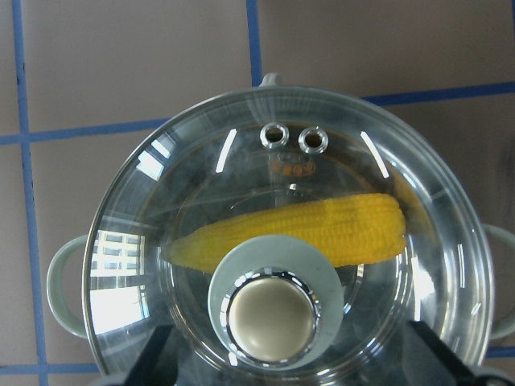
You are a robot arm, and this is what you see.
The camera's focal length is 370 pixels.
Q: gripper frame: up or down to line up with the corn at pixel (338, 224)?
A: up
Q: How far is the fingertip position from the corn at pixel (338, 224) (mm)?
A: 112
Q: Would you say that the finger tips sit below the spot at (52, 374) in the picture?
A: no
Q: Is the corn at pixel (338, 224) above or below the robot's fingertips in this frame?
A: above
